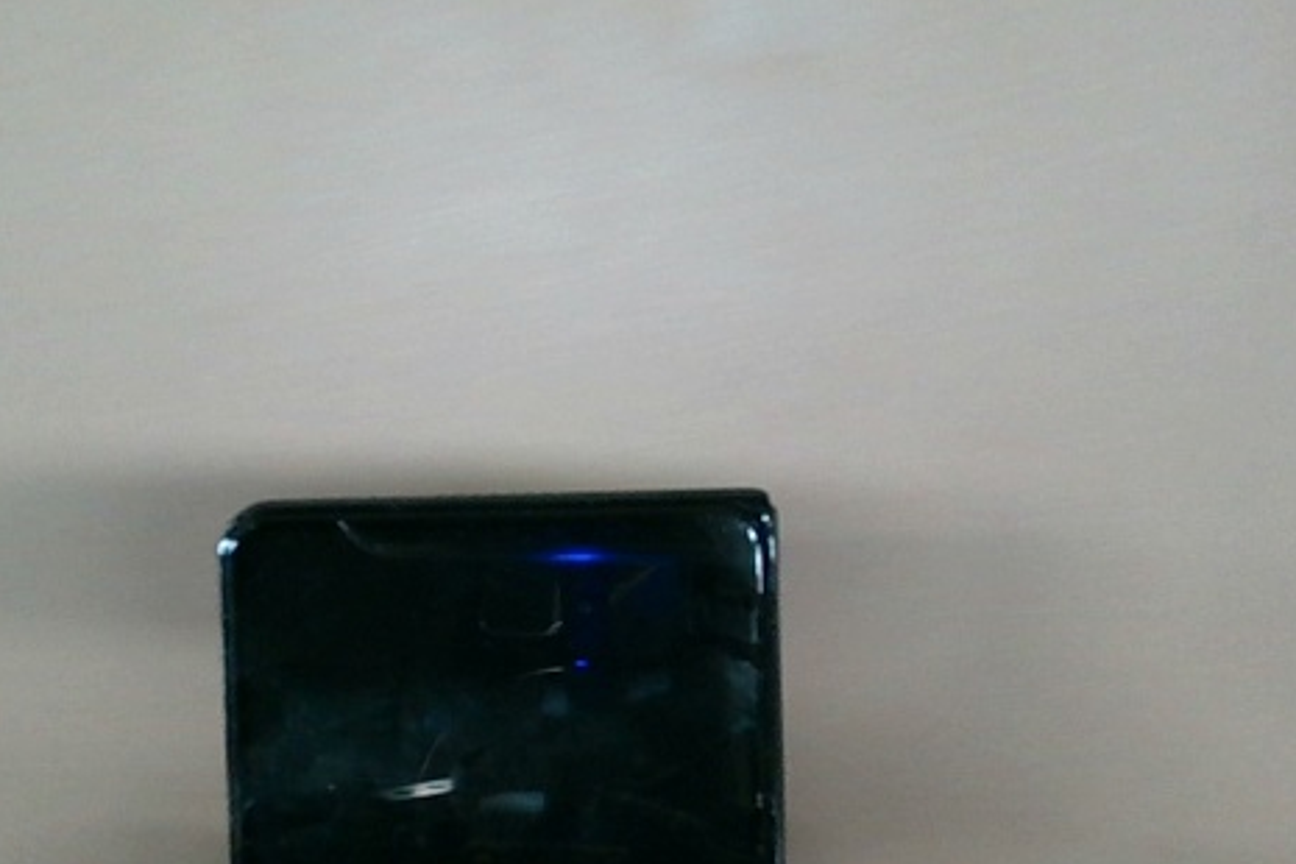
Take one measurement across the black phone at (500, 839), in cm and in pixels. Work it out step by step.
Actual size ≈ 7.0 cm
Opposite edges: (232, 847), (780, 832)
Size in pixels = sqrt((780 - 232)^2 + (847 - 832)^2) = 548 px
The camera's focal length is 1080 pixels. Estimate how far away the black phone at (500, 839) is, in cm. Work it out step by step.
Distance = focal length * actual size / size in pixels = 1080 * 7.0 / 548 = 13.8 cm
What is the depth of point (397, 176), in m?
0.19
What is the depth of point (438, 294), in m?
0.19
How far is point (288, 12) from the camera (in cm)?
18.3
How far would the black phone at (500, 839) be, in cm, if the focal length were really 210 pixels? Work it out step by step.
Distance = focal length * actual size / size in pixels = 210 * 7.0 / 548 = 2.7 cm
